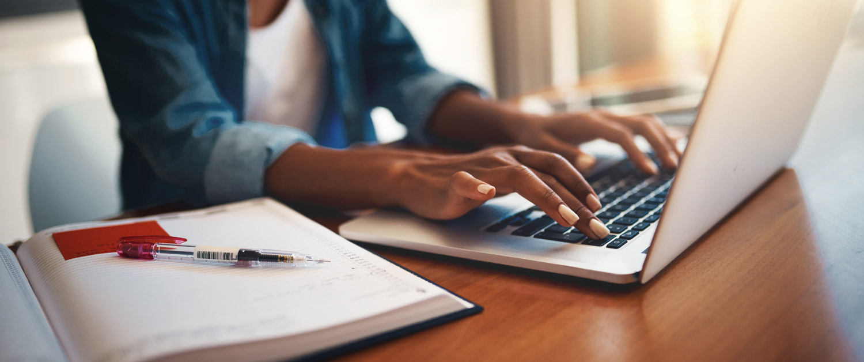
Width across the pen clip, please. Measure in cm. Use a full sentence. A gripper closing on the pen clip needs an opening of about 0.5 cm.
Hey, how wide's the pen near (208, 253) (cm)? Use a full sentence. From the image, the width of the pen near (208, 253) is estimated at 1.0 cm.
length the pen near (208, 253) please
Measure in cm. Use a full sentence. The estimate for the length of the pen near (208, 253) is 13.6 cm.
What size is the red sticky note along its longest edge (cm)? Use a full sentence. Based on the photo, the length of the red sticky note is estimated at 7.5 cm.
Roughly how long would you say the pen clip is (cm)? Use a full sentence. The length of the pen clip is about 4.4 cm.
